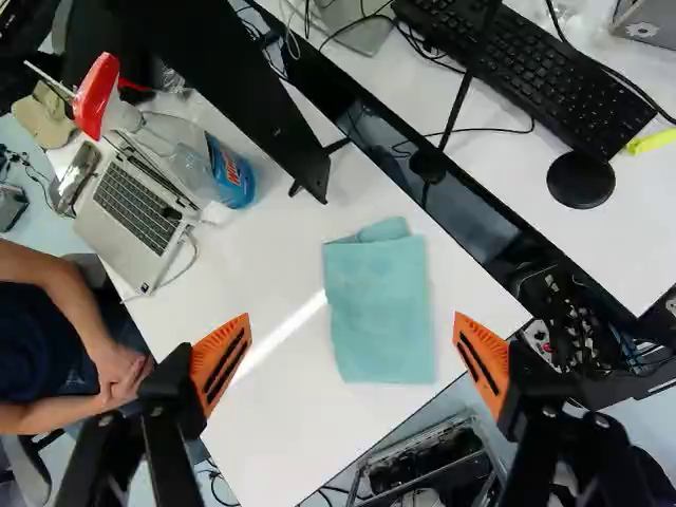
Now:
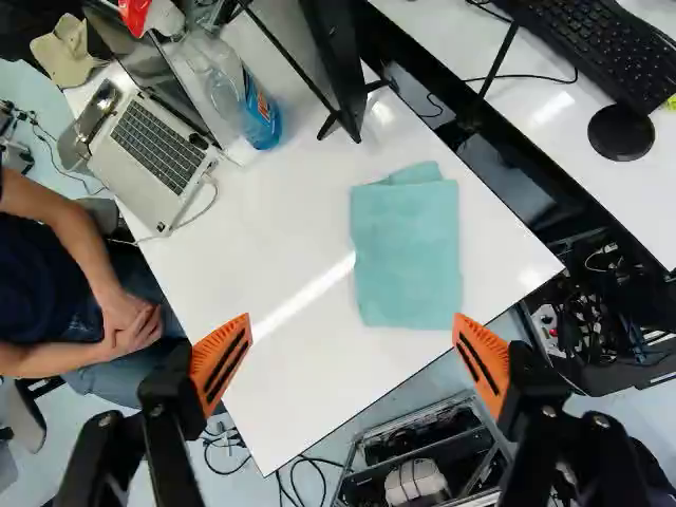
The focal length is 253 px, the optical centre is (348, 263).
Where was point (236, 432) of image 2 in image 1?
hidden
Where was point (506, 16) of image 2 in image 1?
[459, 67]
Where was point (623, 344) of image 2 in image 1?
[617, 357]
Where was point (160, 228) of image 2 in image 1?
[143, 289]
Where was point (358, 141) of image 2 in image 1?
[325, 202]
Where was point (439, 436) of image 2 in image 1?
[440, 462]
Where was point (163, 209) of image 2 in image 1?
[146, 270]
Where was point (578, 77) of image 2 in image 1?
[534, 126]
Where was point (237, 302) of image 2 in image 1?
hidden
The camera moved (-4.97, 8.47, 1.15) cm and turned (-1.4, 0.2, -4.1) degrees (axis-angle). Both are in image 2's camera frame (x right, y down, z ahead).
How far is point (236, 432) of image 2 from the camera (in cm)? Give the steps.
Same point in image 1: hidden, so can't triangulate
Depth: about 128.5 cm
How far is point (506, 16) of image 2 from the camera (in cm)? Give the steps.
Same point in image 1: (459, 67)
Lens distortion: too large to triangulate
Depth: about 41.2 cm
